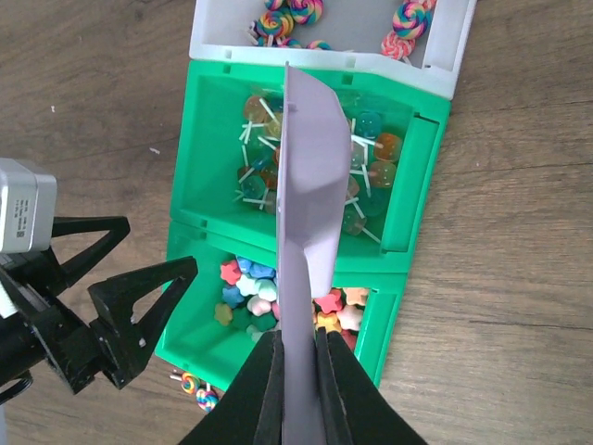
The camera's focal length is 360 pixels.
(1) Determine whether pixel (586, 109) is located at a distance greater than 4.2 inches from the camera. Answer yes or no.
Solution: Yes.
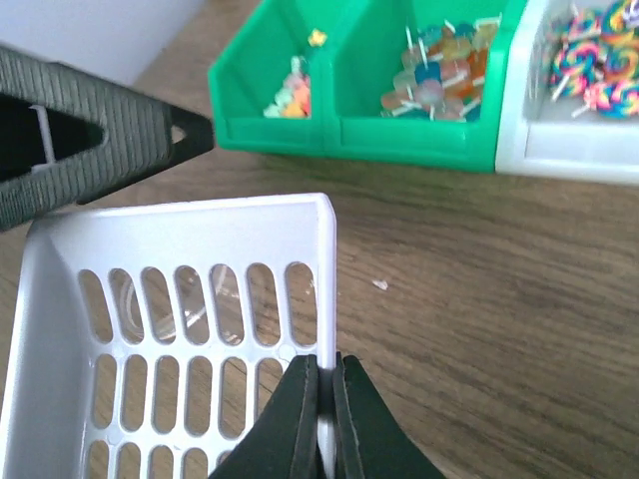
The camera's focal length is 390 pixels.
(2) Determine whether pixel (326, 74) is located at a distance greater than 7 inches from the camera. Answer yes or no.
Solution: Yes.
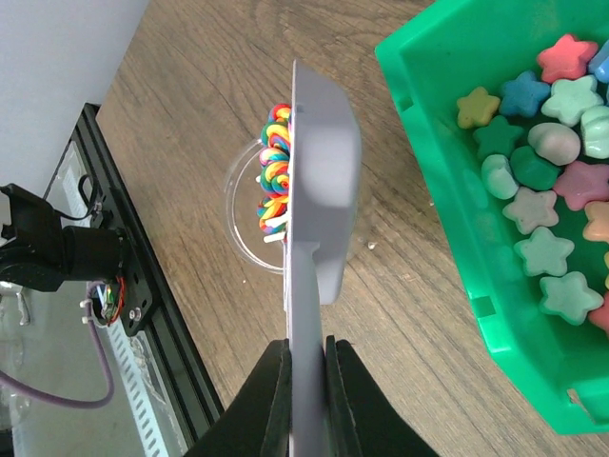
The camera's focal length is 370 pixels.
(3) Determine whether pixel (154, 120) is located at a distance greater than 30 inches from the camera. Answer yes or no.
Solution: No.
